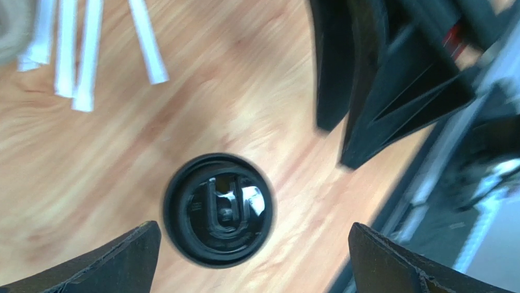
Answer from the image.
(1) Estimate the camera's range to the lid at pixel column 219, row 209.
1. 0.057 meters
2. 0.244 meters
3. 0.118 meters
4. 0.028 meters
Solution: 2. 0.244 meters
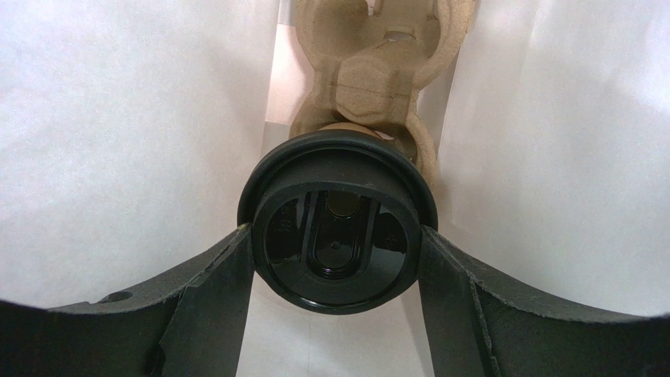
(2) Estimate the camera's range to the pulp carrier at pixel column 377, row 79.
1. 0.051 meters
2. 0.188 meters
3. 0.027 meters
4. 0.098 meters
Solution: 2. 0.188 meters
